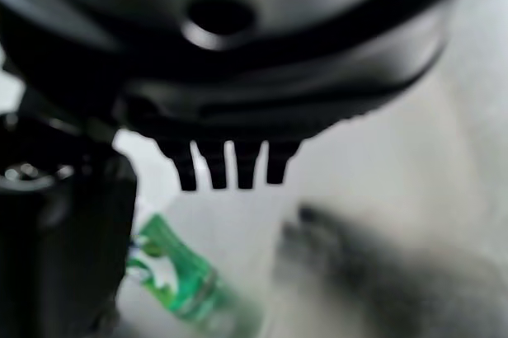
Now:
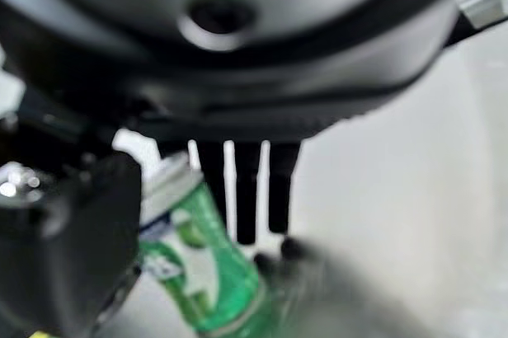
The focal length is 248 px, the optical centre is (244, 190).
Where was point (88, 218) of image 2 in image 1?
on the gripper
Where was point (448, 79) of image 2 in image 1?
hidden
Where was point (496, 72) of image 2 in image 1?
hidden
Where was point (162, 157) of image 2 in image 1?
on the gripper
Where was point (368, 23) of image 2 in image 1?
on the gripper
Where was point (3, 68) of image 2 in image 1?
on the gripper
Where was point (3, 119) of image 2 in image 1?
on the gripper
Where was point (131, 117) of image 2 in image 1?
on the gripper
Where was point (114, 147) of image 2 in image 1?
on the gripper
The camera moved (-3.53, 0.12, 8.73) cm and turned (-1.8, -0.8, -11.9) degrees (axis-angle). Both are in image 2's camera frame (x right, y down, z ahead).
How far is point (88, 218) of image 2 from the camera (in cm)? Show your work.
Same point in image 1: it moves with the camera, so can't triangulate
Depth by eye ≈ 6.2 cm
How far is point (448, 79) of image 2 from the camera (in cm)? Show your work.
Same point in image 1: hidden, so can't triangulate
Depth by eye ≈ 20.1 cm
